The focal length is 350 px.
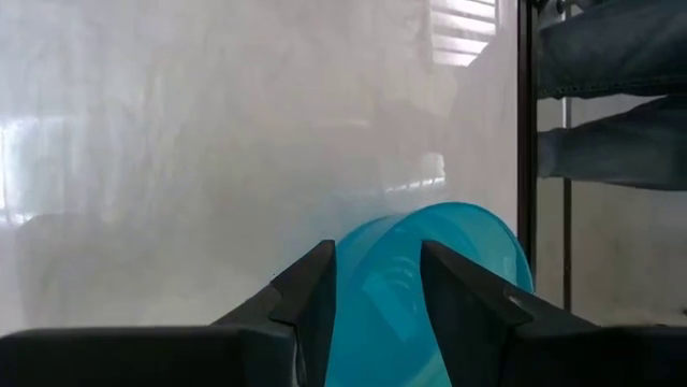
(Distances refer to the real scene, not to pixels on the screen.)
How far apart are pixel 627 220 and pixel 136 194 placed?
1.901m

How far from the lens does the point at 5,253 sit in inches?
3.99

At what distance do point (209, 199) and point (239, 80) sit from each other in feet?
0.158

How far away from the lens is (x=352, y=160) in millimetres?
167

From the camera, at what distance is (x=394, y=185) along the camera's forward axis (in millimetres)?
181

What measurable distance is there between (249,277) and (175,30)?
0.097 metres

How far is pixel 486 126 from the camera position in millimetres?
220

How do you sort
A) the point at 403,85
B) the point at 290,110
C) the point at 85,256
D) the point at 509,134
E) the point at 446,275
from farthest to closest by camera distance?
the point at 509,134 > the point at 403,85 > the point at 290,110 > the point at 85,256 > the point at 446,275

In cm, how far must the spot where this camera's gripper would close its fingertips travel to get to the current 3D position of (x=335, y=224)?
5.5

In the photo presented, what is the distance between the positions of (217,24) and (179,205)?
0.070 m

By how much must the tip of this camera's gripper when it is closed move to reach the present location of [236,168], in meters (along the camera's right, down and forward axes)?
(-0.054, -0.030, 0.027)

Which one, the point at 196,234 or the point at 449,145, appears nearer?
the point at 196,234

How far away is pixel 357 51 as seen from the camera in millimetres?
167

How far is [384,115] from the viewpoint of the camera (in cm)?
17.6

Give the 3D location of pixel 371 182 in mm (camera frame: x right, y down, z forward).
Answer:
(13, -7, 173)

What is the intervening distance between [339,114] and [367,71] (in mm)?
28

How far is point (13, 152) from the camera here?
0.333 ft

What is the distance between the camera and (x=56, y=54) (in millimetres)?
106

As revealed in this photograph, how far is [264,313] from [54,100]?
0.100 metres

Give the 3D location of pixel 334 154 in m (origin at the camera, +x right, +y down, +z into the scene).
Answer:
(-0.006, -0.019, 0.161)

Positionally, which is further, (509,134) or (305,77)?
(509,134)

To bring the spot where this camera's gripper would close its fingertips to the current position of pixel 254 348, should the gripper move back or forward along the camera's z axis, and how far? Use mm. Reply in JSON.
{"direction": "back", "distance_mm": 68}

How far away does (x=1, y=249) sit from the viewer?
0.101 metres

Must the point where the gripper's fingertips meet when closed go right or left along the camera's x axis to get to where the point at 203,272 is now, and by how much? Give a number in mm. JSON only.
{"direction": "left", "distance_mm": 64}

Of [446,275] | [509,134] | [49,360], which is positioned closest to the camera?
[49,360]

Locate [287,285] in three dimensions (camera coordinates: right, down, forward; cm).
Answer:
(-1.3, 1.9, 7.5)
